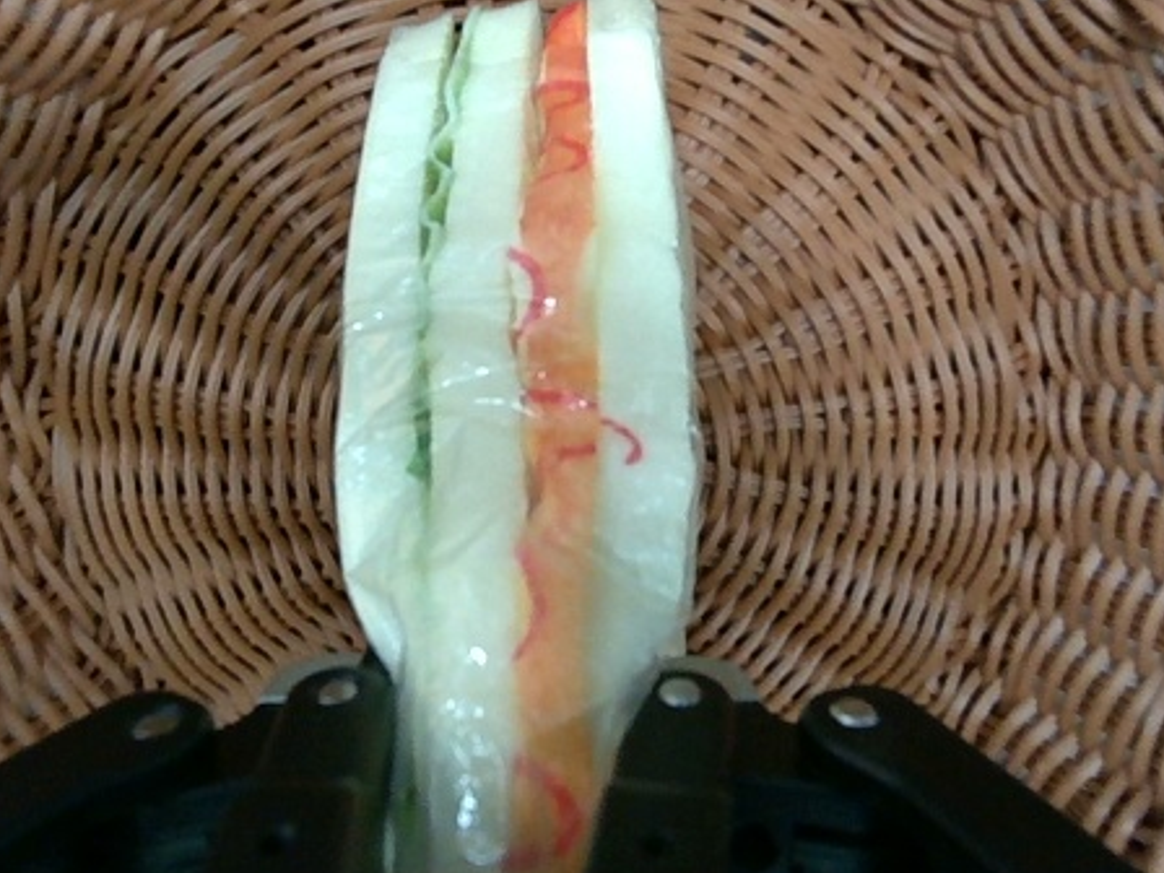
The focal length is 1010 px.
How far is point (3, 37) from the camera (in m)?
0.179
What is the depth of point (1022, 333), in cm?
21.1
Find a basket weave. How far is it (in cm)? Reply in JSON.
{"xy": [1009, 305], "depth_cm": 20.9}
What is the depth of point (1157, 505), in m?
0.193
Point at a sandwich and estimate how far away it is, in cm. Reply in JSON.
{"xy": [520, 487], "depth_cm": 12.9}
